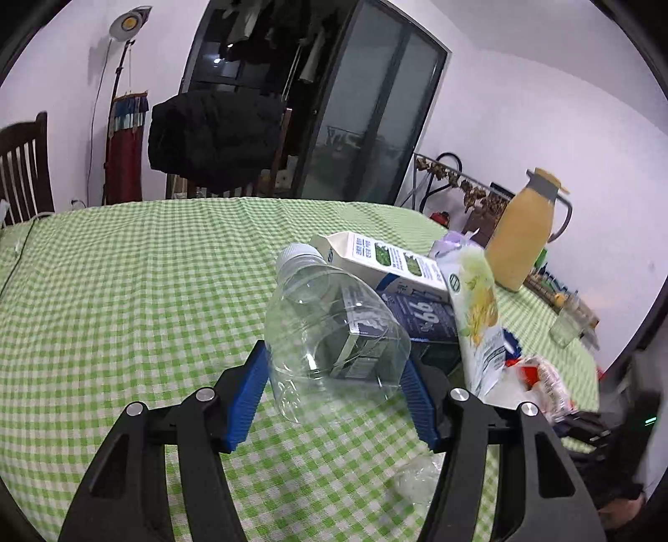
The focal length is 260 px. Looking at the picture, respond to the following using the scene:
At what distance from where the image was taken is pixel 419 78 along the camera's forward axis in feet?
6.156

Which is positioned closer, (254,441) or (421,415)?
(421,415)

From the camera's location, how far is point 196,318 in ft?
0.723

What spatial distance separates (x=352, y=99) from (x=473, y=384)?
2.268 metres

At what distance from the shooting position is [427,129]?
229.7 cm

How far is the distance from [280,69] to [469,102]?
2.291 meters

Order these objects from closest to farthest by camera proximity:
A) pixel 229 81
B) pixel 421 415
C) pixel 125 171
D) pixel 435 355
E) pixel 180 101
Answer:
pixel 421 415
pixel 435 355
pixel 180 101
pixel 125 171
pixel 229 81

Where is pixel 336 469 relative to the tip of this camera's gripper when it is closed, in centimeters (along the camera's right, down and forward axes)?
(0.4, 9.8, 1.5)

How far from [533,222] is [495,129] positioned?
243.5 cm

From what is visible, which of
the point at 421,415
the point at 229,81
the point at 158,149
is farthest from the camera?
the point at 229,81

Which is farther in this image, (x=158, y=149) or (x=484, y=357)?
(x=158, y=149)

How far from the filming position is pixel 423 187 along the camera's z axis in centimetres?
274.2

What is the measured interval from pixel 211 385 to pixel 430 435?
16.7 centimetres

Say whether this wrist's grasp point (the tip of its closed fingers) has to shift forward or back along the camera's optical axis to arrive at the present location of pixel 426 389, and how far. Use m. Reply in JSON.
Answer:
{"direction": "back", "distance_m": 0.047}

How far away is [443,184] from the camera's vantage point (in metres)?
2.576

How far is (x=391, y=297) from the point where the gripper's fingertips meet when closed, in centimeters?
12.0

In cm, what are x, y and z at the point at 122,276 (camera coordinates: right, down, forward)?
(-24.1, -0.5, 22.3)

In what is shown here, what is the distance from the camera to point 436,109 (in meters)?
2.159

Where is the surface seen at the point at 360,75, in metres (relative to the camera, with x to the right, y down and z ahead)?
(0.243, -1.721, 1.633)

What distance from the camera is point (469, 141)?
223.6 cm

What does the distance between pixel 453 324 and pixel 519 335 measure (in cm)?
27.1

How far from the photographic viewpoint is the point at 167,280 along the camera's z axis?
0.806 ft

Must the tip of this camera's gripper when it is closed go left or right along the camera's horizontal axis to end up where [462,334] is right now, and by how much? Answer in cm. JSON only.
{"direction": "right", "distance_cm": 10.5}

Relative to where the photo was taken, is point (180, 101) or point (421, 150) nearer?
point (180, 101)

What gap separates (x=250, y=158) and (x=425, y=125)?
228.7 centimetres

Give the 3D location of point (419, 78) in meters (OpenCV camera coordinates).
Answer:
(0.893, -2.049, 1.881)

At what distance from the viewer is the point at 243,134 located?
0.749 metres
